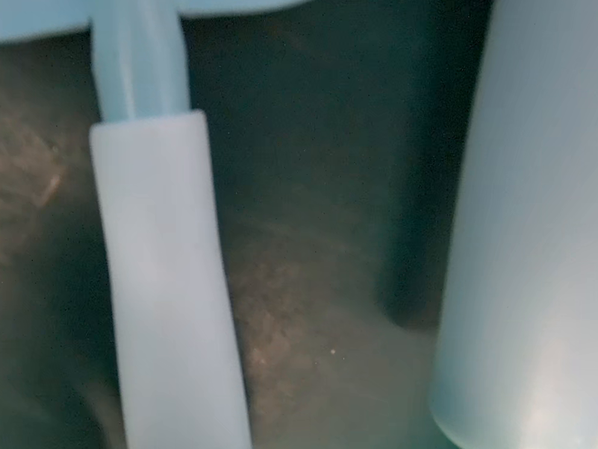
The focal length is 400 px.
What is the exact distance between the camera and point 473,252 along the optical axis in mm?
73

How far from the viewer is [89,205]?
0.220 ft

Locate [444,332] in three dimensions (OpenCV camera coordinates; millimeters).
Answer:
(23, 18, 78)

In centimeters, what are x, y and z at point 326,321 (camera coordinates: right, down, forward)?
(0.5, 2.1, 9.8)

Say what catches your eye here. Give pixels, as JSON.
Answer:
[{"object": "light blue shovel", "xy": [167, 264]}]

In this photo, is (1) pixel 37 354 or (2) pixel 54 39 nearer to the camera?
(2) pixel 54 39

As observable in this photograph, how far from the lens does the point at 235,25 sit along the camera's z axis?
6.3cm

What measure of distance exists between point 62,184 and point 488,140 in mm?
68

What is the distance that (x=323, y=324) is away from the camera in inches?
3.85

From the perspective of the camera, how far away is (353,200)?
8.6 centimetres

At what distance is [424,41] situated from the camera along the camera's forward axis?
0.251ft

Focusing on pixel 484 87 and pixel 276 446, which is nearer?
pixel 484 87

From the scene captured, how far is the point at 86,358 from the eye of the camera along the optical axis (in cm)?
8.0

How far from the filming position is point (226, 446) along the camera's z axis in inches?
2.69

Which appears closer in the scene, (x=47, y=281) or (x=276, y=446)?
(x=47, y=281)

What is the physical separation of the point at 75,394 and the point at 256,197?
0.059 metres

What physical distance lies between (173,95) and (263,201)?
0.093 ft

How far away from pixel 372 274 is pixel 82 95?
0.225 ft
